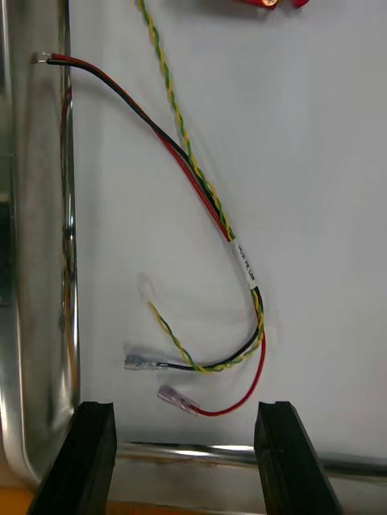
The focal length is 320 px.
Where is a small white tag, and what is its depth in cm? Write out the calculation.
Location: (241, 256)
Endpoints: (233, 240), (254, 287)
Size in pixels = sqrt((254 - 233)^2 + (287 - 240)^2) = 51 px
True size ≈ 2.4 cm
Distance = focal length * true size / size in pixels = 320 * 2.4 / 51 = 15.1 cm
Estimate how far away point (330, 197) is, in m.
0.138
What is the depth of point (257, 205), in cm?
13.9
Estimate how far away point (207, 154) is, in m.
0.133
